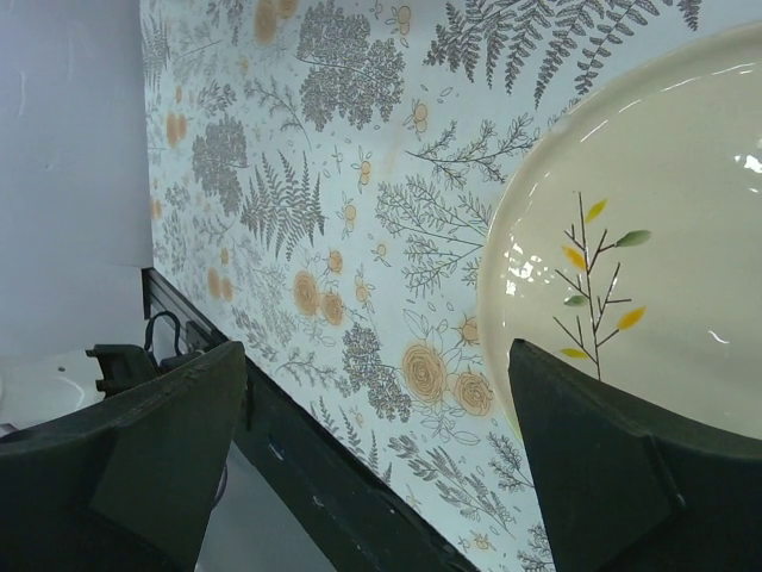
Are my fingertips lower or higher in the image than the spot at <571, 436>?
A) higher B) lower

A)

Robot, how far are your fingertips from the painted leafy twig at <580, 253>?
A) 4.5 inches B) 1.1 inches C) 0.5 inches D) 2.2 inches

A)

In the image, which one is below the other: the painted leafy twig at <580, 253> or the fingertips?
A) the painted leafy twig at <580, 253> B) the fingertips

B)

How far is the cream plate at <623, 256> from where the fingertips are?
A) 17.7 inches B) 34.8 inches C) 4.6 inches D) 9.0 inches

C)

